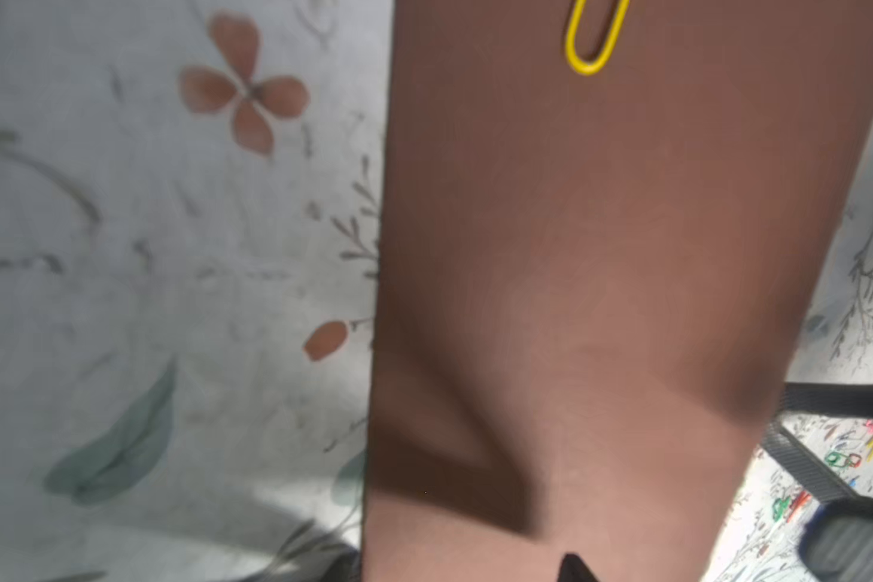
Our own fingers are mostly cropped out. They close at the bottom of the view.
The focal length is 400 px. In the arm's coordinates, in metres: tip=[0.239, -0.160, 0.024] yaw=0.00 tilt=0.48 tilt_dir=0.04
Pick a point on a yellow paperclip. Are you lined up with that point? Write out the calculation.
Yellow paperclip: at (583, 66)
Spot straight below the gripper: (436, 540)
Gap right in the picture ≈ 0.032 m
Gap up in the picture ≈ 0.098 m
Picture right, in the arm's axes = (cos(yaw), sin(yaw)) = (cos(0.00), sin(0.00)) = (1.000, 0.000)
Picture up, in the arm's axes = (-sin(yaw), cos(yaw)) = (0.000, 1.000)
Move = gap right · picture right + gap up · picture up = 0.032 · (1.000, 0.000) + 0.098 · (0.000, 1.000) = (0.032, 0.098) m
Target = tip + move = (0.239, -0.160) + (0.032, 0.098) = (0.271, -0.062) m
Length of the move = √(0.032² + 0.098²) = 0.103 m
Lined up (within 0.02 m)? 0.103 ≥ 0.02, so no
